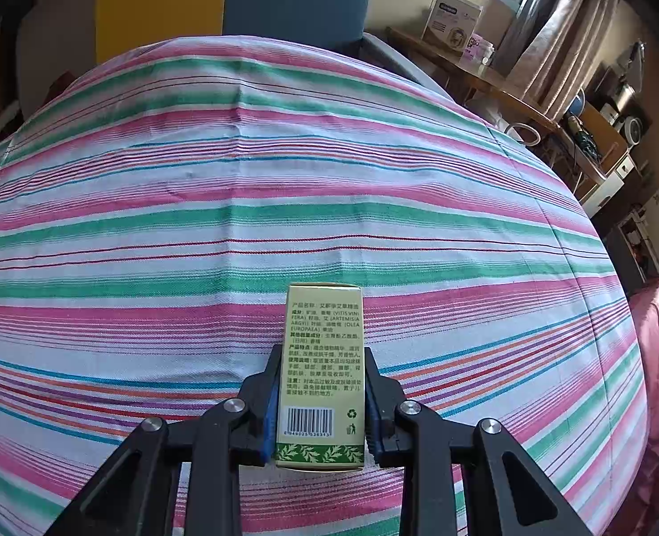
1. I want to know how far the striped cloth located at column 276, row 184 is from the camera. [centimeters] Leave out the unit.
17.2
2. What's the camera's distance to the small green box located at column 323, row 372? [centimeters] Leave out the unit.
9.1
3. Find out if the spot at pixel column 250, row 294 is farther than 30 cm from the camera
no
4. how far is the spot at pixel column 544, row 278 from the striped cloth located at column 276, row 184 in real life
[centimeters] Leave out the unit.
23.6
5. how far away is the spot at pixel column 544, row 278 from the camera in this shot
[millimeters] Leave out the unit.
190
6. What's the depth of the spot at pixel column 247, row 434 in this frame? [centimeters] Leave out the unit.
6.7
